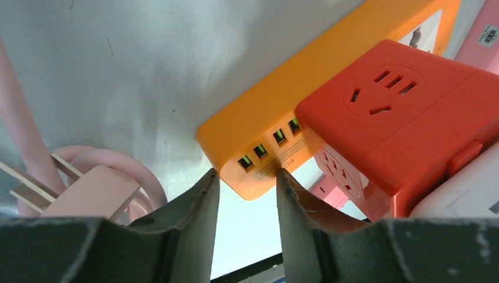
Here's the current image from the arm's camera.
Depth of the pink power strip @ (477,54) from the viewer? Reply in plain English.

Close to 22.2cm.

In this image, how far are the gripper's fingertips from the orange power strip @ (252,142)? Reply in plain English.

Estimated at 3.3cm.

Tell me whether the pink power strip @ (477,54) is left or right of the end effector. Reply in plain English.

right

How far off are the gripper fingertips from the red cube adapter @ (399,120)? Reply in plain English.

8.4cm from the fingertips.

